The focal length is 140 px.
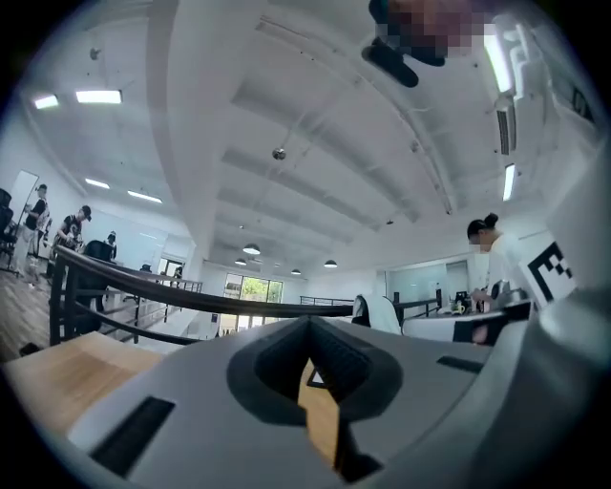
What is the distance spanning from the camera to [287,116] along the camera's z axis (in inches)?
71.28

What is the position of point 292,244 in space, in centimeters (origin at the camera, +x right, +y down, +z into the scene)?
(-55.4, -0.5, 616.1)

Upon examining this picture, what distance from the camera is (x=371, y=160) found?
238.1 centimetres

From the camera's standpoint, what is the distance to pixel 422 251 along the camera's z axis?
352.9 centimetres

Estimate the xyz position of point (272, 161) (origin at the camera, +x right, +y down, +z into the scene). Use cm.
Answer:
(-69.9, -177.4, 276.9)

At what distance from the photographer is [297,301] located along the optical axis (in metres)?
6.388

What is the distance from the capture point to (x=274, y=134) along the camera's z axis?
213.4 cm

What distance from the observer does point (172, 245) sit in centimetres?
371.6

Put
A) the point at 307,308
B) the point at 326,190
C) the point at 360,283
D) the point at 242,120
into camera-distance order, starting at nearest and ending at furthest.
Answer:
the point at 307,308 → the point at 242,120 → the point at 326,190 → the point at 360,283

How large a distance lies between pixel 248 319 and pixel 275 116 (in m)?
7.316

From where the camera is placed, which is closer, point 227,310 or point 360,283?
point 227,310

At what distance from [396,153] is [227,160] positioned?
133.51 inches

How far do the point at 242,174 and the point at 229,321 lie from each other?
5.971 meters

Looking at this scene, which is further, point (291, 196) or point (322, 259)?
point (322, 259)

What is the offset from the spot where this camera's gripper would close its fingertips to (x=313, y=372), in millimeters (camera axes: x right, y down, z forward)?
(24, 452, 346)

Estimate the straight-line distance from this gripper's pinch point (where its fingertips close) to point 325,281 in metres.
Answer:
6.214

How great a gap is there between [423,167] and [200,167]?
385.9 centimetres

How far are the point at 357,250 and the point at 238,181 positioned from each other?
4.665m

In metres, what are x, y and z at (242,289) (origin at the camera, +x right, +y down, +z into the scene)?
(-2.580, 1.826, 5.435)

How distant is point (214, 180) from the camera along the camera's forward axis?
289.8cm

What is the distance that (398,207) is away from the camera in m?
3.266

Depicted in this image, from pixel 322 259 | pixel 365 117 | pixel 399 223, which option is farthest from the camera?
pixel 322 259

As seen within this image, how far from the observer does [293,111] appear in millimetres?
1713

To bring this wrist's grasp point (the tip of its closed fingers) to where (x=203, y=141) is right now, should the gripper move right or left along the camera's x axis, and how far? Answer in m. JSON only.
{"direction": "left", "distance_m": 1.435}

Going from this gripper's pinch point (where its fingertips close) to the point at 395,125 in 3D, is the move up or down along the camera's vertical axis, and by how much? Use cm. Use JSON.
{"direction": "up", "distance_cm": 177.1}

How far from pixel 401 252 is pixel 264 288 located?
17.503 feet

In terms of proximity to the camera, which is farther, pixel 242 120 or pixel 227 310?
pixel 242 120
